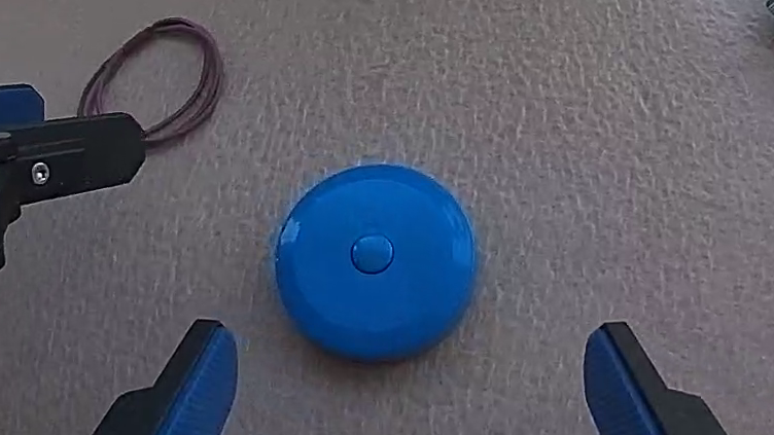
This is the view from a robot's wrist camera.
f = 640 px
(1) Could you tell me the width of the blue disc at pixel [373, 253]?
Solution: Looks like 4.9 centimetres.
